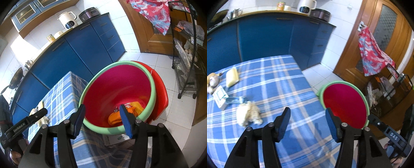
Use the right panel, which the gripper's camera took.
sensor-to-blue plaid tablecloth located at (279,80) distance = 248 millimeters.
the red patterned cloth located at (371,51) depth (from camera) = 643 millimeters.
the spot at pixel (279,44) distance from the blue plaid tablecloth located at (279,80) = 529 millimeters.
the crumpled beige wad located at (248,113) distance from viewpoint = 121 millimeters.
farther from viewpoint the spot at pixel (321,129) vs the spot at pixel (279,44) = The spot at pixel (279,44).
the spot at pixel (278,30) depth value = 487 millimeters.
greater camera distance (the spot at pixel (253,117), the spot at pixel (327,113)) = The spot at pixel (253,117).
